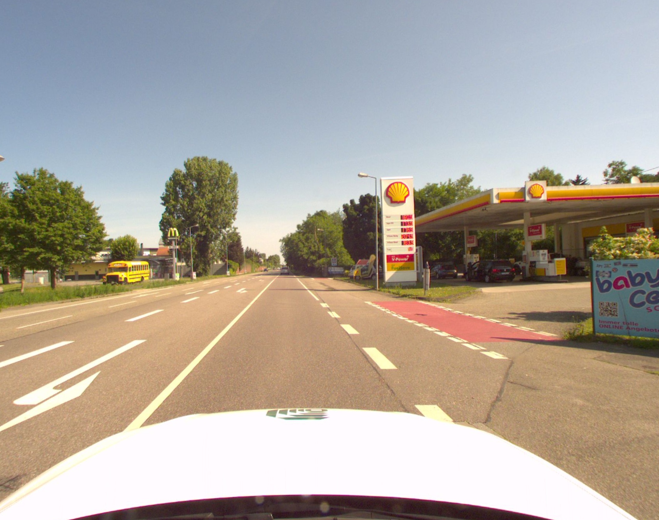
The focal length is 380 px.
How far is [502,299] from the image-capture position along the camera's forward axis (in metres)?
17.9

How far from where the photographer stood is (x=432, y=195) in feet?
178

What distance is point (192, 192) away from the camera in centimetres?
7445

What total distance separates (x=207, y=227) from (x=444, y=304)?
66.9m

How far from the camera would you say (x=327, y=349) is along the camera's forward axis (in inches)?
266

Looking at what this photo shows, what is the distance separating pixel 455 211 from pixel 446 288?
724 centimetres

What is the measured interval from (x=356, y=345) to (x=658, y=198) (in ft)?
87.5

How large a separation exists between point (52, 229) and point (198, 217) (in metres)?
49.0

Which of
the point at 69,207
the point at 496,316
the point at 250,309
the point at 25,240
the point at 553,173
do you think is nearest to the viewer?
the point at 496,316

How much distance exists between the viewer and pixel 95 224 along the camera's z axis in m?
31.0

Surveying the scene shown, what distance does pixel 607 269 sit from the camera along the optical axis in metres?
7.83

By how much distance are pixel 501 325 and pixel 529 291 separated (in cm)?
1169

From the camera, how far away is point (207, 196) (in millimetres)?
73628

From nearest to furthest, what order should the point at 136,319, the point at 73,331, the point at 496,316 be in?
the point at 73,331
the point at 136,319
the point at 496,316

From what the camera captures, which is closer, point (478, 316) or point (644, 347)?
point (644, 347)

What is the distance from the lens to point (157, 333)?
8300 mm

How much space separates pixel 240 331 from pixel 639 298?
25.9 feet

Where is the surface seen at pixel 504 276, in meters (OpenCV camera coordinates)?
(11.59, 1.14, 26.76)

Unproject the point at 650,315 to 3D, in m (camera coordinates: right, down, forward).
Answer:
(5.69, 0.99, 7.40)

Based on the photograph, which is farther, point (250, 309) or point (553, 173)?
point (553, 173)

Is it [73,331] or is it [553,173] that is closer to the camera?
[73,331]

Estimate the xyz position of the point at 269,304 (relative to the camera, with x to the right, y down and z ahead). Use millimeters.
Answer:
(-2507, 1796, 15029)

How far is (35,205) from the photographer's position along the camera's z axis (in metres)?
25.4
